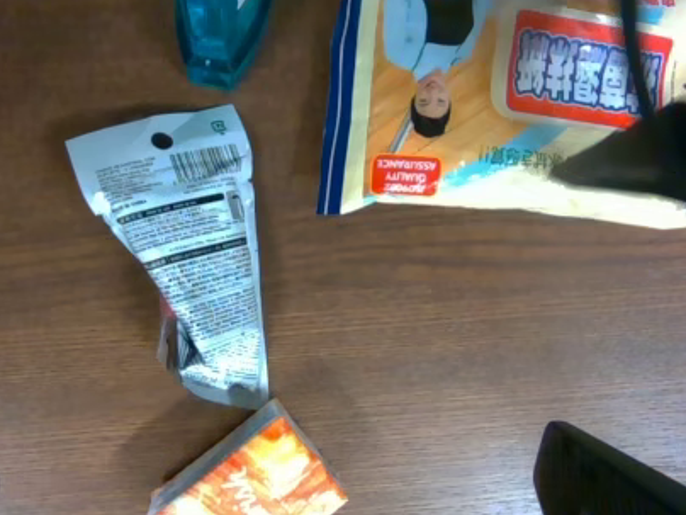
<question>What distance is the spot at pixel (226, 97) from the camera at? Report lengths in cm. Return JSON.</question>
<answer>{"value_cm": 25.8}</answer>
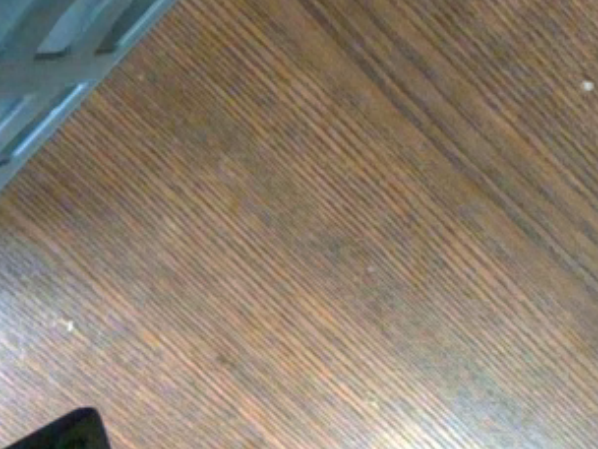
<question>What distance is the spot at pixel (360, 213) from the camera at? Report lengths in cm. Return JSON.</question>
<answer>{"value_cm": 19.2}</answer>
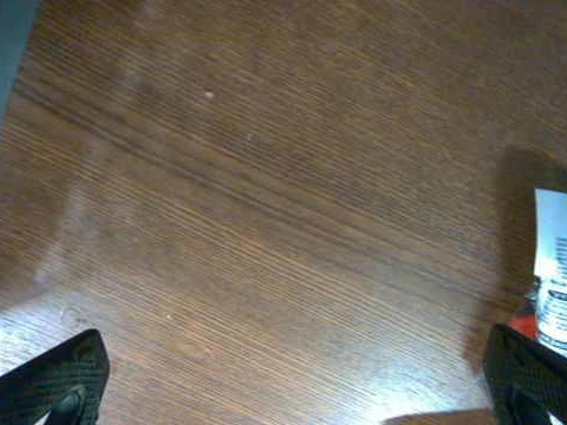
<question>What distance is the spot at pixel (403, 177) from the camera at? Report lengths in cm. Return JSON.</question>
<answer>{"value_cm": 18.7}</answer>
